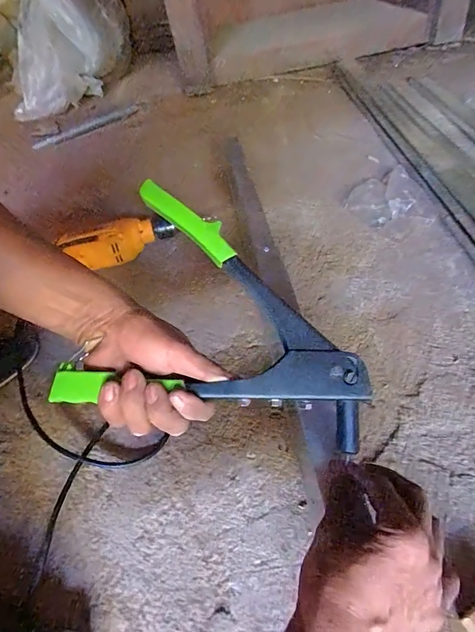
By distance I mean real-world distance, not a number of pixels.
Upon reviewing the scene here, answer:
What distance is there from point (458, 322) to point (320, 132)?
0.696 meters

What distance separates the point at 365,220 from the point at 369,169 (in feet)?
0.640

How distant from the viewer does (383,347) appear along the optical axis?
49.8cm

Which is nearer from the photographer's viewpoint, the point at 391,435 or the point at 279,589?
the point at 279,589

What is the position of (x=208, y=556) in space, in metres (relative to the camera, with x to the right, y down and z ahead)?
(-0.028, 0.232, 0.357)

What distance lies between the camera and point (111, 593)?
0.344 metres

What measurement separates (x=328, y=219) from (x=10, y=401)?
596 millimetres

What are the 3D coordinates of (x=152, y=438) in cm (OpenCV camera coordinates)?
(-10.3, 14.9, 44.8)

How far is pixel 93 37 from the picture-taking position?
4.040ft

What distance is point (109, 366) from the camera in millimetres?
298

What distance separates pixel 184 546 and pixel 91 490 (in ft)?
0.407

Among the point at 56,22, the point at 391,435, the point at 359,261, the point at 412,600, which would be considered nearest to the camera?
the point at 412,600

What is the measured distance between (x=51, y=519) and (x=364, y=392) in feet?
1.161

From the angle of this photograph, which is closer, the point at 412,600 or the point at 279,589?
the point at 412,600

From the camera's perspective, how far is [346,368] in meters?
0.293

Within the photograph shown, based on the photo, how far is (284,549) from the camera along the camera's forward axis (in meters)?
0.352

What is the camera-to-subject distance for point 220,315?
575 millimetres

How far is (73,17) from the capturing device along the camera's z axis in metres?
1.197

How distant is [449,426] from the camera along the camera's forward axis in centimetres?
41.3

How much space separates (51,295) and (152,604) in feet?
0.953

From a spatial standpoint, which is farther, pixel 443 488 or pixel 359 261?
pixel 359 261

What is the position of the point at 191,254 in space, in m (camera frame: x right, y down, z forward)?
(-0.083, -0.112, 0.670)

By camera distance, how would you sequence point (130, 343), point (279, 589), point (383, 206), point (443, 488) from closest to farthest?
1. point (130, 343)
2. point (279, 589)
3. point (443, 488)
4. point (383, 206)
